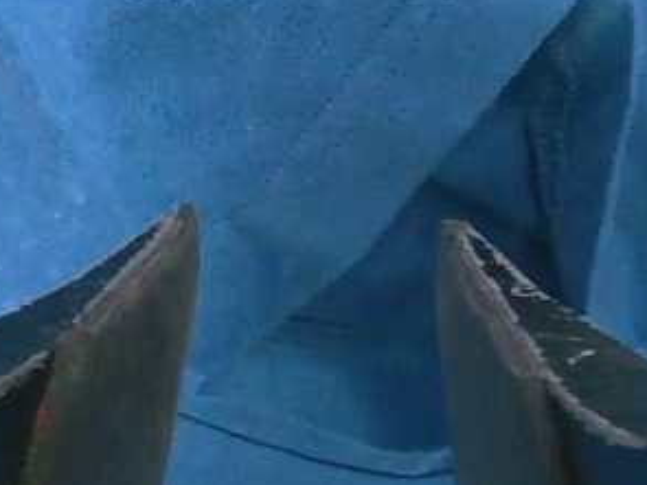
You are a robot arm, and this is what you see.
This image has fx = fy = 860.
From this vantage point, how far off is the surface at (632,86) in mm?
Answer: Looks like 162 millimetres.
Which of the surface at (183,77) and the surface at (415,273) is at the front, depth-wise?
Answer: It looks like the surface at (183,77) is nearer.
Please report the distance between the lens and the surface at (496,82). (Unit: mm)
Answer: About 155 millimetres.
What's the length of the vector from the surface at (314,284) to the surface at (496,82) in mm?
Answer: It comes to 55 millimetres.
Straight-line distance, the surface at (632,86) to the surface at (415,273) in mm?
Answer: About 61 millimetres, straight-line.
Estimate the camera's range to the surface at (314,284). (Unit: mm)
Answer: It's about 177 millimetres away.
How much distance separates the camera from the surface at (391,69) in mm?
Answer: About 156 millimetres from the camera.
